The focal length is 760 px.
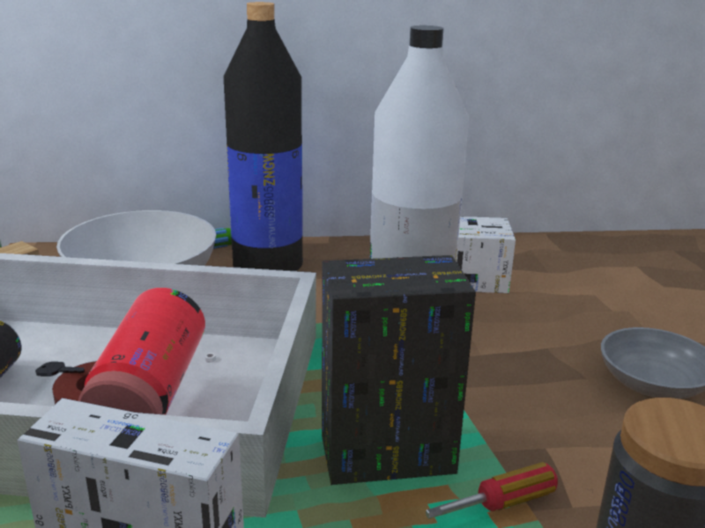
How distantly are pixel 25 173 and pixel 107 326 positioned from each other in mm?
290

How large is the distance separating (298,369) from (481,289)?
0.987ft

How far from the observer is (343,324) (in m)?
0.529

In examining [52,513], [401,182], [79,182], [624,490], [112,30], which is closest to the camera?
[52,513]

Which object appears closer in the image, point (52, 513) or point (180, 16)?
point (52, 513)

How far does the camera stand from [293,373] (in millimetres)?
647

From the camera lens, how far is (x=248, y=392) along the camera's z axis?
2.276 ft

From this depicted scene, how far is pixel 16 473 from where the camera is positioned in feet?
1.845

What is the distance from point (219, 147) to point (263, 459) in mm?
532

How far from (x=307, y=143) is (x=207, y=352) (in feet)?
1.121

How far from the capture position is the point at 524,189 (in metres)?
1.038

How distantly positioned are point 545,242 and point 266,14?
1.577 feet

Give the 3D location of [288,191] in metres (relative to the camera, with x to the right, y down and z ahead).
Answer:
(-0.074, -0.084, 0.882)

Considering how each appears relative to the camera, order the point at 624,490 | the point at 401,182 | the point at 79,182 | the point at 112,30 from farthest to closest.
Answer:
1. the point at 79,182
2. the point at 112,30
3. the point at 401,182
4. the point at 624,490

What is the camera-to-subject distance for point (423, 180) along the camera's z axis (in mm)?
693

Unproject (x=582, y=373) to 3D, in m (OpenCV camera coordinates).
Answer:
(0.225, 0.107, 0.742)

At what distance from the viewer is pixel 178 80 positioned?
92.9cm

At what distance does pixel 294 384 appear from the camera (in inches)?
26.04

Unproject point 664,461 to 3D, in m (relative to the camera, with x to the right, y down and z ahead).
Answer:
(0.164, 0.104, 0.400)

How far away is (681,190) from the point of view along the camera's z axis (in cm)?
106.2

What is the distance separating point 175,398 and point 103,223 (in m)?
0.324

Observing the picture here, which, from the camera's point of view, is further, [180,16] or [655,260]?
[655,260]
